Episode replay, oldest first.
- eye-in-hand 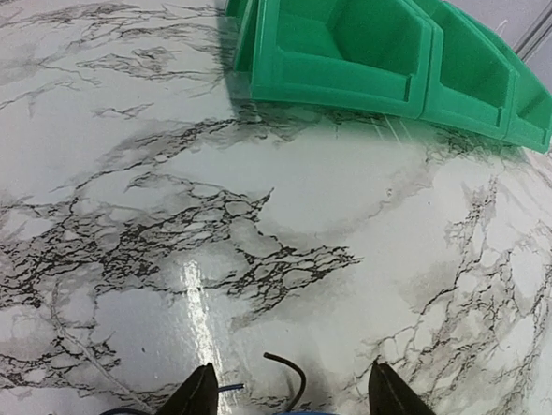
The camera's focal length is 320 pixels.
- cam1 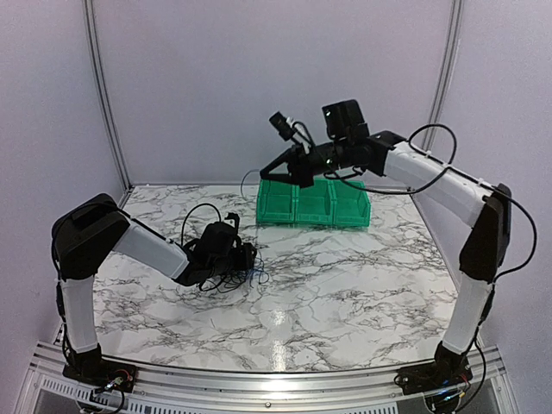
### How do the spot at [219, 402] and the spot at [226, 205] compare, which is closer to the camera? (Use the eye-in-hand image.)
The spot at [219, 402]

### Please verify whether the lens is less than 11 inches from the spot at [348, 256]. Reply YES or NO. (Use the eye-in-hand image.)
YES

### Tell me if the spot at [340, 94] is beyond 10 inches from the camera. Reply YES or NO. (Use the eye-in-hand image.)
NO

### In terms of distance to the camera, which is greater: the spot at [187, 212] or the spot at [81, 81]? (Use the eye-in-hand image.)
The spot at [81, 81]

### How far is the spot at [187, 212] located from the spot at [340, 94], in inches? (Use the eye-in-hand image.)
4.3 inches

